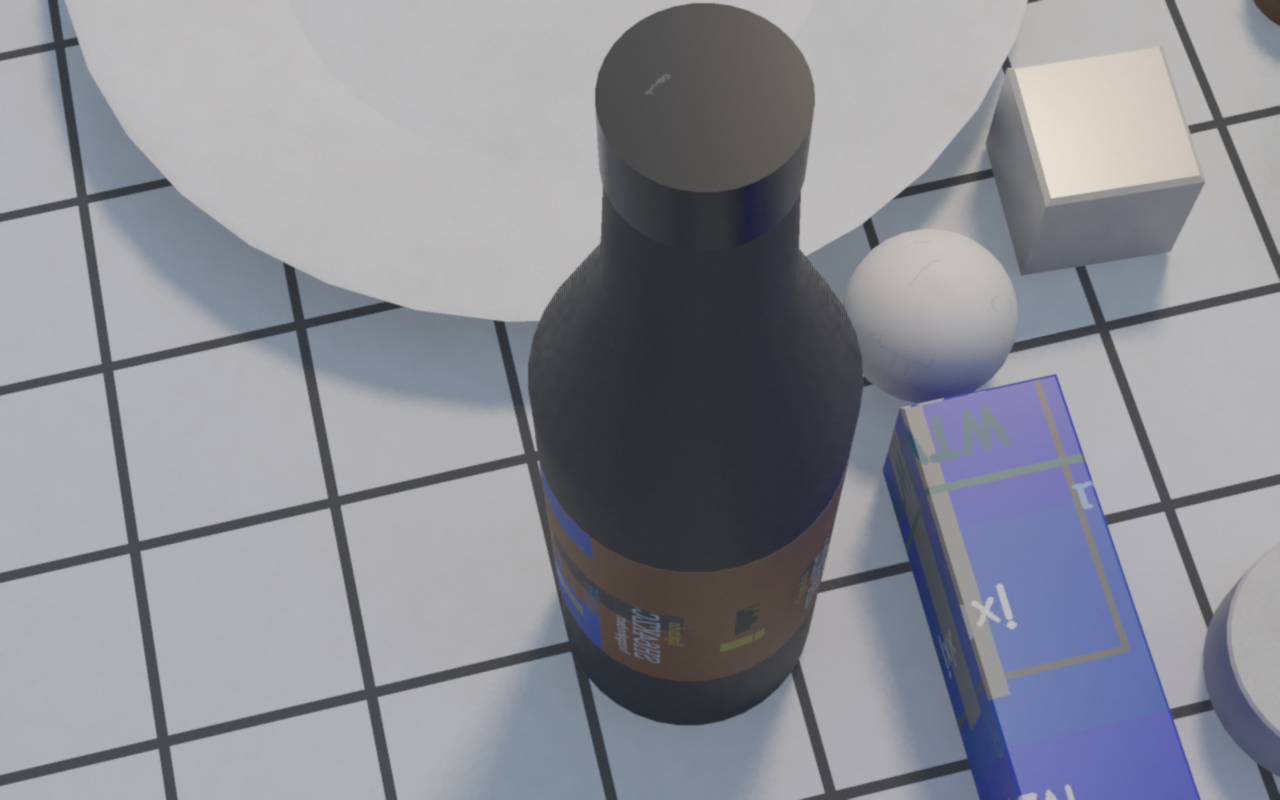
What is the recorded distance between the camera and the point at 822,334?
334 mm

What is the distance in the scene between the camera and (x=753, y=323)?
0.31 m

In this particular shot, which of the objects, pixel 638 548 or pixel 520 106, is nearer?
pixel 638 548

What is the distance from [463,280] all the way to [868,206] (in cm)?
10.3

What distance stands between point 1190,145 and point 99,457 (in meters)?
0.28

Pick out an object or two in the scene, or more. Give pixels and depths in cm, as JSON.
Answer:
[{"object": "bottle", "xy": [695, 377], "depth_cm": 31.8}]

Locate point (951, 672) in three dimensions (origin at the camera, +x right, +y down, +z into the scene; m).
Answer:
(0.072, 0.063, 0.466)

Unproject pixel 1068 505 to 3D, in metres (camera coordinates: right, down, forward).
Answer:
(0.096, 0.024, 0.450)

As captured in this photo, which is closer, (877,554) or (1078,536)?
(1078,536)

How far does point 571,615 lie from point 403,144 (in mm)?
151

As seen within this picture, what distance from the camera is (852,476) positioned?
1.634ft

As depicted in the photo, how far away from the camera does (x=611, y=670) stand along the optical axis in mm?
450

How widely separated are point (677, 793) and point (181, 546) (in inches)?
5.35

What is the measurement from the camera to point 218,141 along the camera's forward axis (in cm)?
51.7

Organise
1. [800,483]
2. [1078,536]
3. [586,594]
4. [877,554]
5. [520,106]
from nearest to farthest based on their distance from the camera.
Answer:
1. [800,483]
2. [586,594]
3. [1078,536]
4. [877,554]
5. [520,106]

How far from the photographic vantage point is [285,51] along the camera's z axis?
1.776 ft

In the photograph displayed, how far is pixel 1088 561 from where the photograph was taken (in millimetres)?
445

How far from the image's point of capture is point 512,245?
50.8cm
